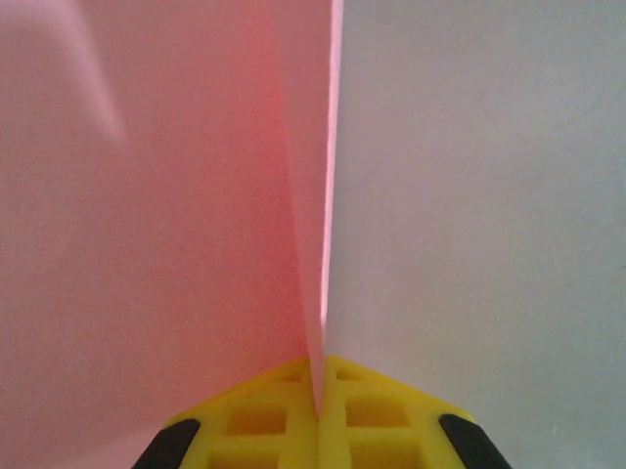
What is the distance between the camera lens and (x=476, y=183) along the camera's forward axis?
94 mm

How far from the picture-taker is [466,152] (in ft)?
0.311

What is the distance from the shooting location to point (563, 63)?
83mm

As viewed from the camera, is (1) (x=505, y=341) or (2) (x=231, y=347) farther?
(2) (x=231, y=347)

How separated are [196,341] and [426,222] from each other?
83 mm

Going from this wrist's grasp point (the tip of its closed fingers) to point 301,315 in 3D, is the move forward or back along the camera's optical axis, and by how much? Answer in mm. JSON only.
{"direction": "forward", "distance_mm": 27}

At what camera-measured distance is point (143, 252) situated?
0.414ft

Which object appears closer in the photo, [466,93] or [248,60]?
[466,93]

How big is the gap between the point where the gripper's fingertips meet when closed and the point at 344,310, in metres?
0.027

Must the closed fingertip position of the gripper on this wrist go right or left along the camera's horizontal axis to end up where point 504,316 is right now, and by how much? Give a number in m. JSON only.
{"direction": "right", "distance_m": 0.046}

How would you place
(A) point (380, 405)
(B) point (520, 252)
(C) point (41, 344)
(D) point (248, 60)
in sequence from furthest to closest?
(C) point (41, 344) > (D) point (248, 60) > (B) point (520, 252) > (A) point (380, 405)

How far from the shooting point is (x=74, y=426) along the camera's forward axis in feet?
0.457

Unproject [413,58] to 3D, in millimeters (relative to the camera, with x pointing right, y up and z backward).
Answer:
(26, 45, -99)

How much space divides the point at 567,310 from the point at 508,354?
0.058 ft

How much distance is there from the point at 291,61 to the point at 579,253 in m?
0.090

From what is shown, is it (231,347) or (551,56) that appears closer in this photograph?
(551,56)

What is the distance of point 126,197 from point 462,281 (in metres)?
0.105

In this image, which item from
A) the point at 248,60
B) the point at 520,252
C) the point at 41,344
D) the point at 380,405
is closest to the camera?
the point at 380,405

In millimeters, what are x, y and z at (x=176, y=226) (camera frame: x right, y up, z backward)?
(-44, 2, -123)

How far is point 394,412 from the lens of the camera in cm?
7.0

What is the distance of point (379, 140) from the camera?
106 millimetres

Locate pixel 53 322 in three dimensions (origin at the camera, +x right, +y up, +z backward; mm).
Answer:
(-92, -31, -134)

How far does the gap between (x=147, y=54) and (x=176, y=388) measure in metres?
0.109

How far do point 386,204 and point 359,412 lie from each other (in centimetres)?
5.6

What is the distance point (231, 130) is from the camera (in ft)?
0.383

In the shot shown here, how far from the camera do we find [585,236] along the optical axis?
0.084 meters

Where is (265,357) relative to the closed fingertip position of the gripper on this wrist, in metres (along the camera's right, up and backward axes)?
(-0.017, -0.005, -0.031)
